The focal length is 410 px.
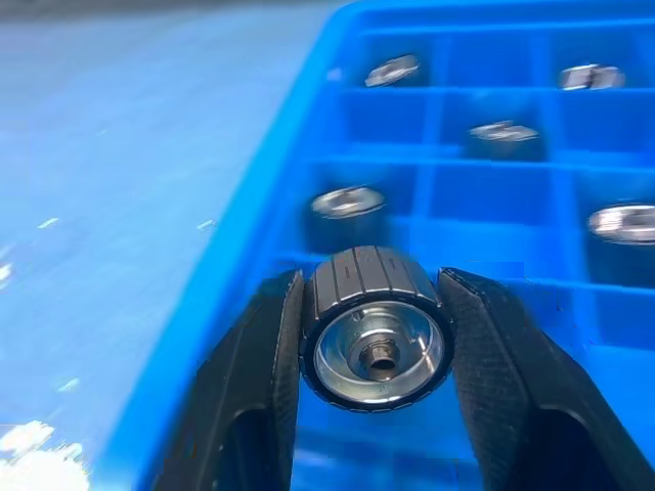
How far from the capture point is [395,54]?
254mm

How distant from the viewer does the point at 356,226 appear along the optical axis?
173mm

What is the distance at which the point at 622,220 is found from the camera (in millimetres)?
152

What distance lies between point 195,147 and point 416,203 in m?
0.17

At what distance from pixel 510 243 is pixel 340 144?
10.8 centimetres

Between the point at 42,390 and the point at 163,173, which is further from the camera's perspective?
the point at 163,173

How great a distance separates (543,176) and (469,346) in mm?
111

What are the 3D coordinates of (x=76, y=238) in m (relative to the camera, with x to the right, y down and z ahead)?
(-0.151, -0.004, 0.238)

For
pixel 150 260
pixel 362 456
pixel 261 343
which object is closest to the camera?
pixel 261 343

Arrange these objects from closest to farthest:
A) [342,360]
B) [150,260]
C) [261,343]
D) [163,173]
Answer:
[261,343] < [342,360] < [150,260] < [163,173]

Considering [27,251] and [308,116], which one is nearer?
[308,116]

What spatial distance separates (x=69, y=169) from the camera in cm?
29.2

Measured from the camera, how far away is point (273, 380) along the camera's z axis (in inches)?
2.50

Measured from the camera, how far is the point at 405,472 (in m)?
0.11

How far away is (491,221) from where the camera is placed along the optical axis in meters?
0.18

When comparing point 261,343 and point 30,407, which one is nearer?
point 261,343

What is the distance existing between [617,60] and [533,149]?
8.8 cm

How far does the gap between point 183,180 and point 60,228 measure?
0.265 feet

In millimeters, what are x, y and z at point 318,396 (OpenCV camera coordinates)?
(-2, 36, 96)

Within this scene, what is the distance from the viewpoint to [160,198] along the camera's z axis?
250 millimetres

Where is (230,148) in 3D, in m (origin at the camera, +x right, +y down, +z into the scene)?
(-0.065, -0.066, 0.270)

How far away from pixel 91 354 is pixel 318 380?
14.1 cm

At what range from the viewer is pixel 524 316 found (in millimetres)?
73
